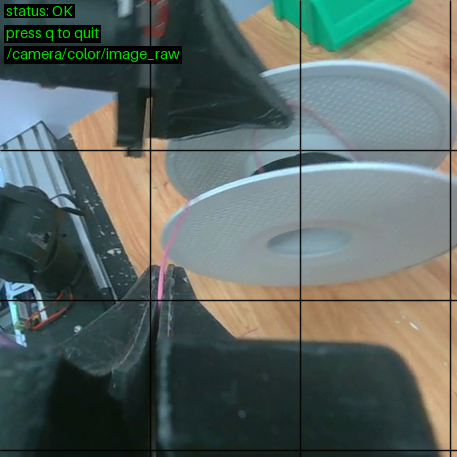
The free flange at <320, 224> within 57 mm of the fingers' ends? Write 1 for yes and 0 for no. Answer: 0
